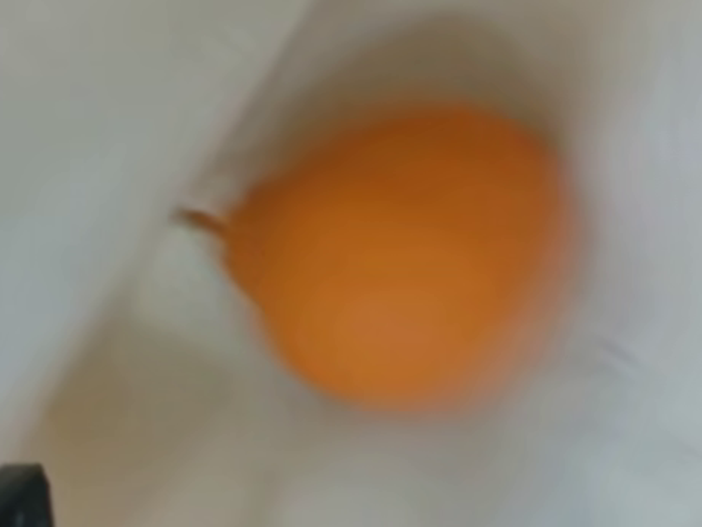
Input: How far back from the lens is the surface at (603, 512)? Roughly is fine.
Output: 20 cm
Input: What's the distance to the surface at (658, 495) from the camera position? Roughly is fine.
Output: 19 cm
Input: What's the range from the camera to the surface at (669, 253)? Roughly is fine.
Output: 20 cm
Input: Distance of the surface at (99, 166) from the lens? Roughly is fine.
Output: 23 cm
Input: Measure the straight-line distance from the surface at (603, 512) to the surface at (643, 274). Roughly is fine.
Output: 5 cm
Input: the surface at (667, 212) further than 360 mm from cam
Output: no
